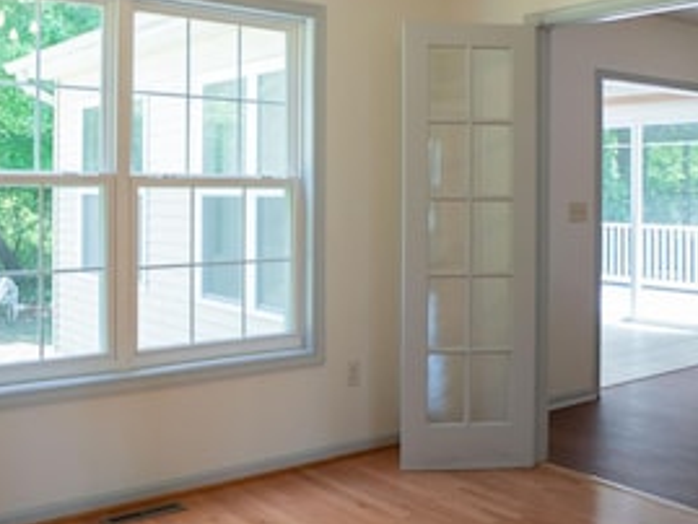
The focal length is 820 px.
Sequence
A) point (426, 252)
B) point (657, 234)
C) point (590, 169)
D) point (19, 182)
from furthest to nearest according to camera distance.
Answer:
1. point (657, 234)
2. point (590, 169)
3. point (426, 252)
4. point (19, 182)

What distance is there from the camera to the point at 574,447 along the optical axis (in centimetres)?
456

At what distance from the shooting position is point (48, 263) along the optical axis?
3413 millimetres

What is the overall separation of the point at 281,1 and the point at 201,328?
1.63 m

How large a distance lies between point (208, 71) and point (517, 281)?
6.05 feet

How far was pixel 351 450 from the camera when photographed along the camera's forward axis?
438cm

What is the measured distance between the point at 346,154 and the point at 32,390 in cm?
188

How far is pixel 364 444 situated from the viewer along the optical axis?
444 centimetres

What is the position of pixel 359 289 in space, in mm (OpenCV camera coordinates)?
(49, 131, 4369)

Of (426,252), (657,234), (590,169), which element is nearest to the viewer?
(426,252)

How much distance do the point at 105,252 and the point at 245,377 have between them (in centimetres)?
92

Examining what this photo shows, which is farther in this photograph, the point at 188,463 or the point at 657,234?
the point at 657,234

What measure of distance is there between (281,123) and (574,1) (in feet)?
5.16

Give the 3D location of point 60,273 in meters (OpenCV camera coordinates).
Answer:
(-1.23, 0.04, 3.45)

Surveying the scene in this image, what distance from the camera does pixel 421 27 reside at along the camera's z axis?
3.98 m

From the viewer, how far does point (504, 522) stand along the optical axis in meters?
3.54

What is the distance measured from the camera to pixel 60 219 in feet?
11.2

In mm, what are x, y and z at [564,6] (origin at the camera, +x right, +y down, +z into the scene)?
(1069, -1279, 3976)

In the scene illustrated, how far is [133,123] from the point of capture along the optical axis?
3552 millimetres

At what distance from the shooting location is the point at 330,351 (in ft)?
14.0

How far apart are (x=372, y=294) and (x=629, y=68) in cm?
273

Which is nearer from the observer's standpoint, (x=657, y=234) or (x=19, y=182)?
(x=19, y=182)

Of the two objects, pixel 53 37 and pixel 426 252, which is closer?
pixel 53 37
